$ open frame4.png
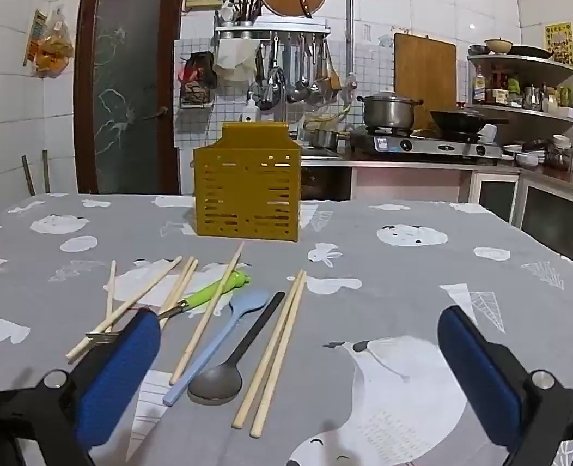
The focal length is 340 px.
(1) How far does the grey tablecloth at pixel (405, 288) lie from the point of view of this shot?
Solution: 34.3 centimetres
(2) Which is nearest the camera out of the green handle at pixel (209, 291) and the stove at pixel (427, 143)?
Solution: The green handle
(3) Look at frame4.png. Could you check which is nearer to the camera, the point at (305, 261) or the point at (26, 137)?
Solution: The point at (305, 261)
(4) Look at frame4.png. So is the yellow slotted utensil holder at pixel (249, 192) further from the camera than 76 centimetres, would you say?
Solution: No
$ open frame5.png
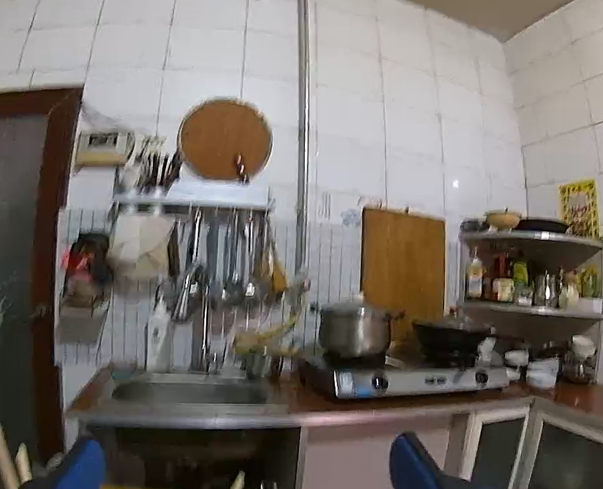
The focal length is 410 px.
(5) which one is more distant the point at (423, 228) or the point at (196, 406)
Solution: The point at (423, 228)
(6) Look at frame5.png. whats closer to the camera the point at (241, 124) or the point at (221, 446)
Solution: The point at (221, 446)
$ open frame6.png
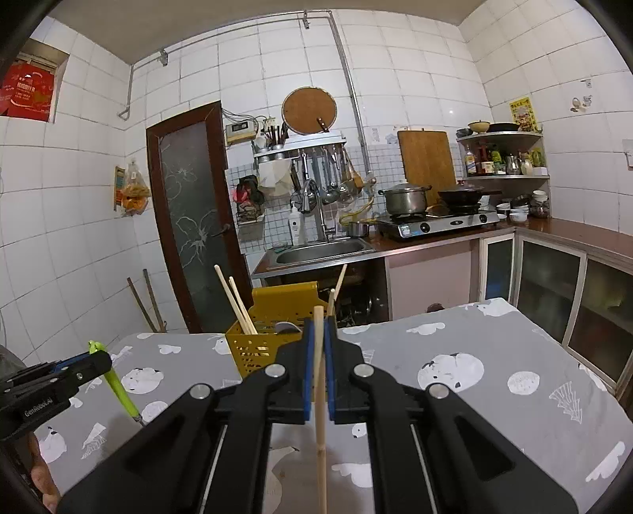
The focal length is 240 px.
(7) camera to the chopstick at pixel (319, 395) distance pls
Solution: 10.8 centimetres
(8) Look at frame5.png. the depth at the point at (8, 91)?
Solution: 134.3 centimetres
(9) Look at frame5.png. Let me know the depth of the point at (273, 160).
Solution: 164.9 centimetres
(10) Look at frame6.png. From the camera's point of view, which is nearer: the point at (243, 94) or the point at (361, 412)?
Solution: The point at (361, 412)
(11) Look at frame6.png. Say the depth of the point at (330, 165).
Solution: 147.9 centimetres
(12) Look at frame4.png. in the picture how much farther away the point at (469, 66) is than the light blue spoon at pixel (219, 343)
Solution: 144.0 centimetres
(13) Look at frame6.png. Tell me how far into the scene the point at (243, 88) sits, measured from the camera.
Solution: 135.5 centimetres
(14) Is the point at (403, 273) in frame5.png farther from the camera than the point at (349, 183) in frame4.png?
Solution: Yes
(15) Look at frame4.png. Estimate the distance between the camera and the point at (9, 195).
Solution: 127.2 centimetres
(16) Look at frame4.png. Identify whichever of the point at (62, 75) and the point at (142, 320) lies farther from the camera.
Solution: The point at (62, 75)
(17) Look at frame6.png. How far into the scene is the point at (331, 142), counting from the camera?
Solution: 141.6 centimetres
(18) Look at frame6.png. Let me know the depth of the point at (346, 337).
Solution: 47.2 centimetres
